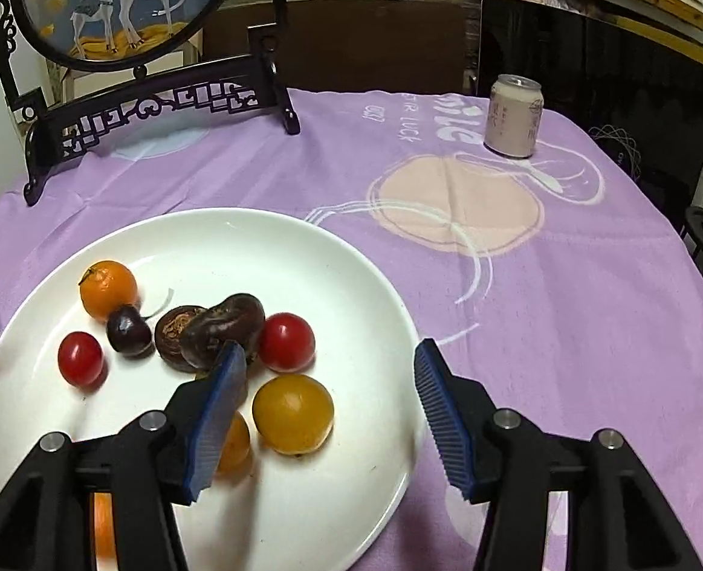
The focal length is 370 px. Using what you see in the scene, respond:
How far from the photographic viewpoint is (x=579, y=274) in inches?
9.67

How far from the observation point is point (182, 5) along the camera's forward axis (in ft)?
1.058

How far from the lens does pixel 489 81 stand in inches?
35.39

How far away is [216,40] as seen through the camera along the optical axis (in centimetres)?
91.6

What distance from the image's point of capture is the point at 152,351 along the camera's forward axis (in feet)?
0.646

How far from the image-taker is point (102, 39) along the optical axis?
305 millimetres

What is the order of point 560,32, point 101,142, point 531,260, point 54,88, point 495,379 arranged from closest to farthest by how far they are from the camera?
1. point 495,379
2. point 531,260
3. point 101,142
4. point 560,32
5. point 54,88

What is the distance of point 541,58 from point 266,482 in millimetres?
1143

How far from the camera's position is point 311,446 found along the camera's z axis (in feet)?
0.492

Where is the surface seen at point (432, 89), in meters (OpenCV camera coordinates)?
(0.249, -0.578, 0.979)

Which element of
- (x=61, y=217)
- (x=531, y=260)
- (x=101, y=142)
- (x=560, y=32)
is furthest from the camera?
(x=560, y=32)

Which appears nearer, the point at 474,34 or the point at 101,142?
the point at 101,142

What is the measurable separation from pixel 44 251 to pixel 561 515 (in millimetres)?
439

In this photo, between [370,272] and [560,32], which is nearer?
[370,272]

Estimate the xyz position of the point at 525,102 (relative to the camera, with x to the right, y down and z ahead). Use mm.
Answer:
(194, -194, 338)

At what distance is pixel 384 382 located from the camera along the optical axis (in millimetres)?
174

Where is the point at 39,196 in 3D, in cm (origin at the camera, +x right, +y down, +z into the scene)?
(-41.5, -10.9, 35.5)

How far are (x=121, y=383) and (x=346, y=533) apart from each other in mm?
148

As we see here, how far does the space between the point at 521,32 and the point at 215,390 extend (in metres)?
1.113

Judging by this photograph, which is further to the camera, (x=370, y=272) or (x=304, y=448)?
(x=370, y=272)

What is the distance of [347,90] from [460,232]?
0.901m

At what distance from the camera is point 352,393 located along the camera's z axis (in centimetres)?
18.0

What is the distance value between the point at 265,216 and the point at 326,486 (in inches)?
6.86
